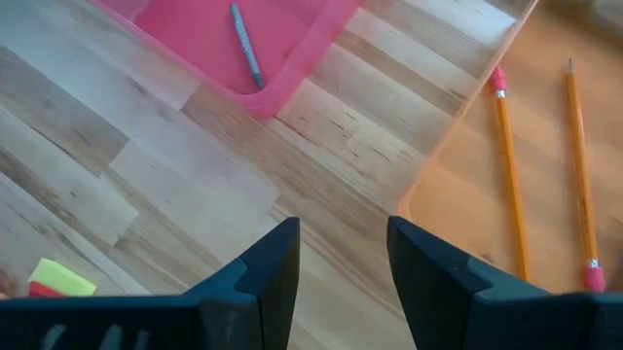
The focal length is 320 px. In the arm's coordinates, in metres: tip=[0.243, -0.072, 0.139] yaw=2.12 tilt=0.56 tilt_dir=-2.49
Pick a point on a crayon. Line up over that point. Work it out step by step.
Crayon: at (245, 44)
Where the gripper would land: (343, 236)
Gap right in the image ~ -0.086 m
Gap up in the image ~ 0.168 m
Image right, in the arm's axes = (cos(yaw), sin(yaw)) = (cos(2.12), sin(2.12)) = (-0.522, 0.853)
Image up, in the arm's axes = (-sin(yaw), cos(yaw)) = (-0.853, -0.522)
Move = gap right * image right + gap up * image up = -0.086 * (-0.522, 0.853) + 0.168 * (-0.853, -0.522) = (-0.098, -0.161) m
Goal = tip + move = (0.243, -0.072) + (-0.098, -0.161) = (0.145, -0.233) m
Length of the move = sqrt((-0.098)**2 + (-0.161)**2) = 0.188 m
Lined up before moving (within 0.02 m)? 0.188 >= 0.02, so no
